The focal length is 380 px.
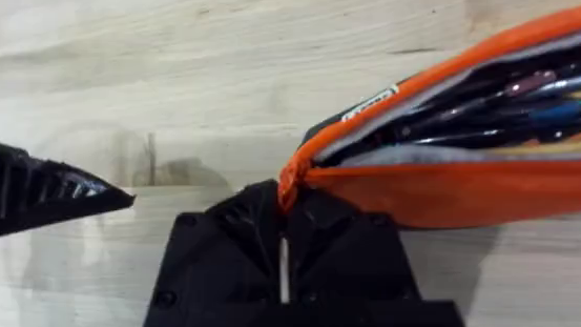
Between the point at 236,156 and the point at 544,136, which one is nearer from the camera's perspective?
the point at 544,136

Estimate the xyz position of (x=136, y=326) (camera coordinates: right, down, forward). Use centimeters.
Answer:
(-12.4, 13.1, 30.6)

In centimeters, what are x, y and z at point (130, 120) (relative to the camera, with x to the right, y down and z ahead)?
(-14.0, -3.8, 33.2)

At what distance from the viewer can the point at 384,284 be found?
11.5 cm

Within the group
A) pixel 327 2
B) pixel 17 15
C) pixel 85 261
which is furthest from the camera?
pixel 17 15

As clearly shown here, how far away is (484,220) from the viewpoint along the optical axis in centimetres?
22.1

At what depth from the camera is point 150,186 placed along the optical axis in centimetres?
31.8

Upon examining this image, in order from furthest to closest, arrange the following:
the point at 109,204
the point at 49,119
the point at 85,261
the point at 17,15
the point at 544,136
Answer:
1. the point at 17,15
2. the point at 49,119
3. the point at 85,261
4. the point at 544,136
5. the point at 109,204

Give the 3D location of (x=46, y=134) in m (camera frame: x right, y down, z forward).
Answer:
(-0.232, -0.028, 0.359)

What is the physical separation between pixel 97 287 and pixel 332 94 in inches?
9.94

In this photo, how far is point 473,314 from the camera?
0.24 m

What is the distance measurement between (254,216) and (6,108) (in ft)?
1.19

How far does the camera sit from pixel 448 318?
9.8cm

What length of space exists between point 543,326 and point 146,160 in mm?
302

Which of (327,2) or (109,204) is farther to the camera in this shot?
(327,2)

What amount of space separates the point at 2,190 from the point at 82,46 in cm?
24.1

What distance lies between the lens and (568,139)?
0.678 feet

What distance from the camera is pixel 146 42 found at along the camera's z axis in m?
0.34

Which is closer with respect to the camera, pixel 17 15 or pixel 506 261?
pixel 506 261

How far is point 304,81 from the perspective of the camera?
28.9cm

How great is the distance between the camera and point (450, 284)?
0.24m

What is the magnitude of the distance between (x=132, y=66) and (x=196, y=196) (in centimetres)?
13.5

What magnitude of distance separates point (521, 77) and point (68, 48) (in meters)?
0.38
